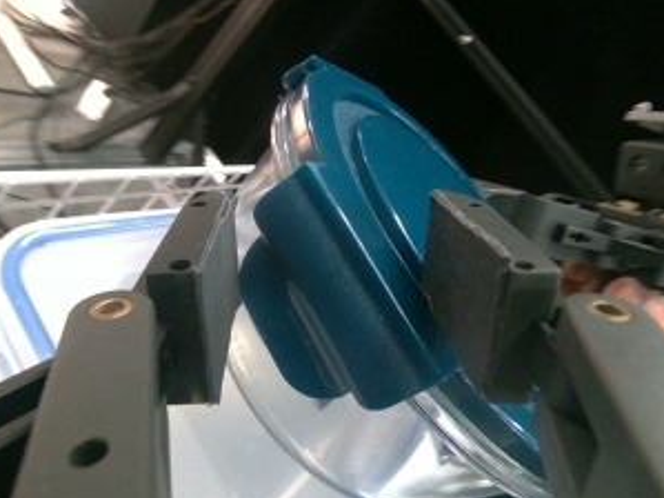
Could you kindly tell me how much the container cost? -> I'm sorry, but the photo can't tell me what it cost.
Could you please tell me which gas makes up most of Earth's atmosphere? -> Nitrogen makes up most of Earth's atmosphere.
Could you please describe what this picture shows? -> A gripper's two grey jaws are positioned around part of a clear container with a teal lid, with a white wire rack and a blue-rimmed item behind it.
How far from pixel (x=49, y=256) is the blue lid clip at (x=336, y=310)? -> 3.4 inches.
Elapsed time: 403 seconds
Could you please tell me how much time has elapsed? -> The elapsed time is 403 seconds.
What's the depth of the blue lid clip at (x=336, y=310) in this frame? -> 4.0 inches.
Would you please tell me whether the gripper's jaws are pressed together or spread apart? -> The jaws are spread apart.
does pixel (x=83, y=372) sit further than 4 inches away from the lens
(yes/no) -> No.
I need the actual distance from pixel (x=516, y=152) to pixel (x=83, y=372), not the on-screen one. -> 42.5 inches.
